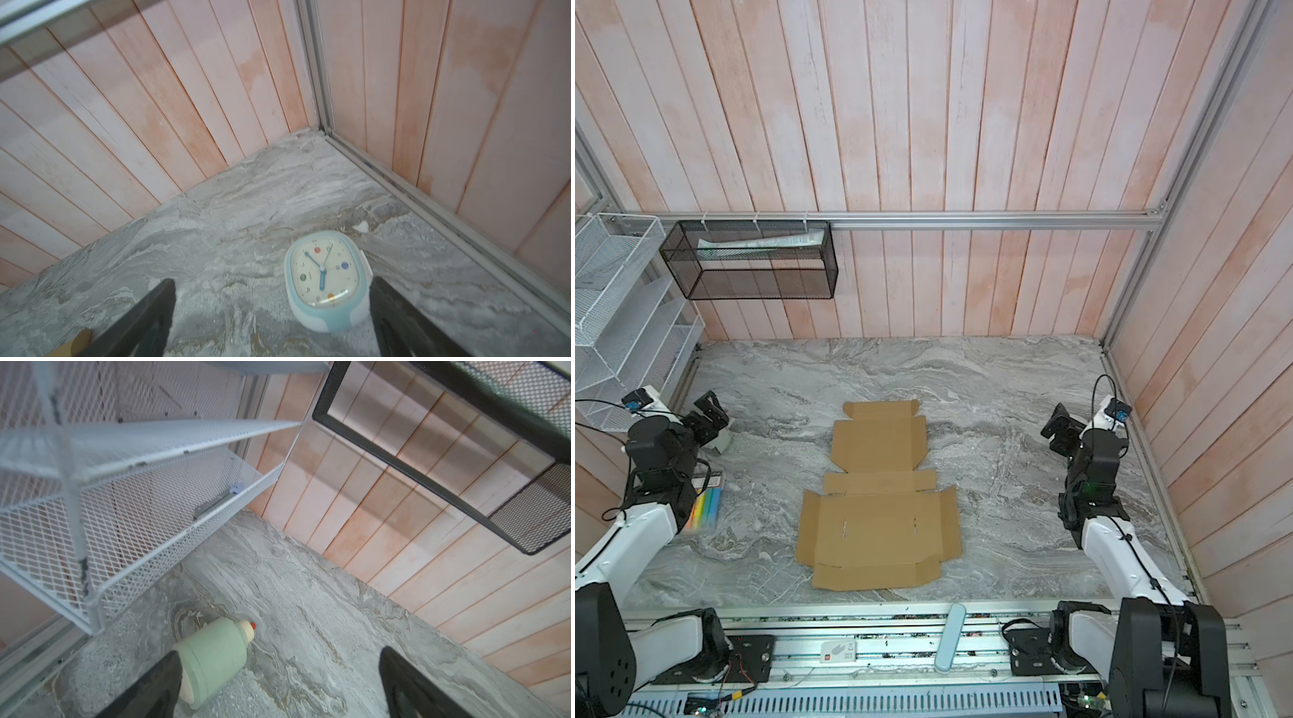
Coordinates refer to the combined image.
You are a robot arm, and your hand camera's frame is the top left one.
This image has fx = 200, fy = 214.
For the fingertips to be even with the rounded clock at (327, 281), the arm must advance 8.5 centimetres.
The sideways correction needed to align the end effector with the rounded clock at (327, 281) is 6.4 centimetres to the right.
